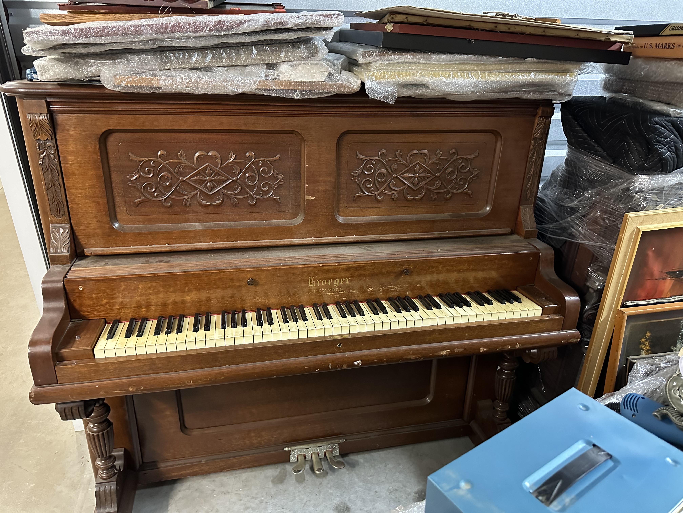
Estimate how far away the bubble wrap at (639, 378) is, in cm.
181.3
